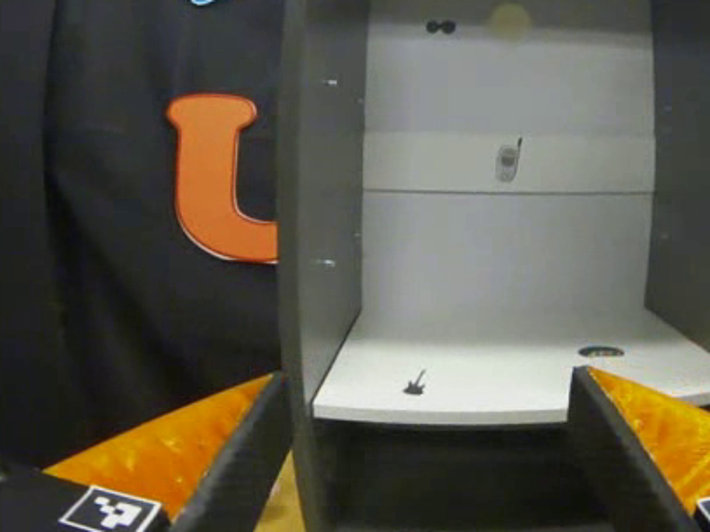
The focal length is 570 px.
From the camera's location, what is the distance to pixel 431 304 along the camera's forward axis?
685mm

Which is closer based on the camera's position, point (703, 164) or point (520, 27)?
point (703, 164)

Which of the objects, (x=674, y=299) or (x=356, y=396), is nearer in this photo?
(x=356, y=396)

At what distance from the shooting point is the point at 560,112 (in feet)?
1.951

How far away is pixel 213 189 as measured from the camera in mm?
886

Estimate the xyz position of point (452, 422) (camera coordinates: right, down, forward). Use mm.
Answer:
(68, 138, 405)

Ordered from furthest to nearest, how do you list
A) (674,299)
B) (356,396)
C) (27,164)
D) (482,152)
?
(27,164)
(482,152)
(674,299)
(356,396)

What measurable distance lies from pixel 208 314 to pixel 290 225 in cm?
60.4

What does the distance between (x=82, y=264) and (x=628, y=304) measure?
913mm

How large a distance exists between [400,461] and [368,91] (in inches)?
19.64

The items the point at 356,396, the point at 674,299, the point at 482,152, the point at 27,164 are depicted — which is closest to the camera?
the point at 356,396

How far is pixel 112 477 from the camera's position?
0.349ft

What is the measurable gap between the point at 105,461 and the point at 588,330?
540 mm

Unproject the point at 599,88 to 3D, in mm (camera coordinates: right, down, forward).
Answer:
(288, -230, 579)

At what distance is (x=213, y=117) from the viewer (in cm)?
86.6

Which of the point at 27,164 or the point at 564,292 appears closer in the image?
the point at 564,292

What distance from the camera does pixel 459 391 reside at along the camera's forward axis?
1.440 feet

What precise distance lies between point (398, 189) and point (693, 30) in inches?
15.28

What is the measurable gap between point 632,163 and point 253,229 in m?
0.575

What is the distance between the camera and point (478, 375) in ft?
1.541

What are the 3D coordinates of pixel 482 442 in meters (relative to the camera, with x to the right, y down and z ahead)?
(0.146, 0.257, 0.658)

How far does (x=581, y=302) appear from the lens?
64.8 cm

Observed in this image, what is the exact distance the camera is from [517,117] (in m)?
0.605
